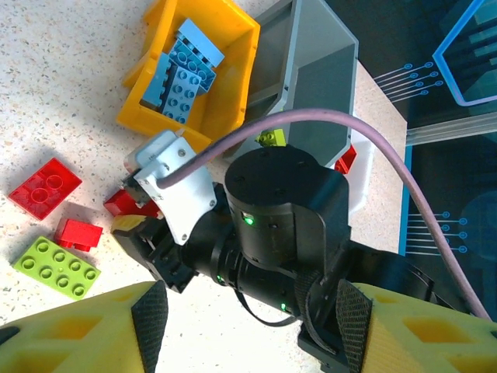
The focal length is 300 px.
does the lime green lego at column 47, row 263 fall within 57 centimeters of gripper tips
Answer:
Yes
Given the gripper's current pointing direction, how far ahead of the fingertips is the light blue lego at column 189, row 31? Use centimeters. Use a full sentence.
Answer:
Along where the gripper points, the separation between its tips and the light blue lego at column 189, row 31 is 34.0 centimeters.
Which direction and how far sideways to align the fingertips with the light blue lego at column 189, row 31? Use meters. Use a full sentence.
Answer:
The sideways correction needed to align the end effector with the light blue lego at column 189, row 31 is 0.079 meters left.
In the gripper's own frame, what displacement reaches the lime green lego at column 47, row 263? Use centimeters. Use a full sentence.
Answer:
Using the gripper's own axes, the move from the fingertips to the lime green lego at column 47, row 263 is 17.8 centimeters left, 10.5 centimeters down and 13.0 centimeters forward.
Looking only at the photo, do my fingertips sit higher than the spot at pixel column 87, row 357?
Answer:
Yes.
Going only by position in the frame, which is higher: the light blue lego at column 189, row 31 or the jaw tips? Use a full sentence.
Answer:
In the frame, the light blue lego at column 189, row 31 appears higher than the jaw tips.
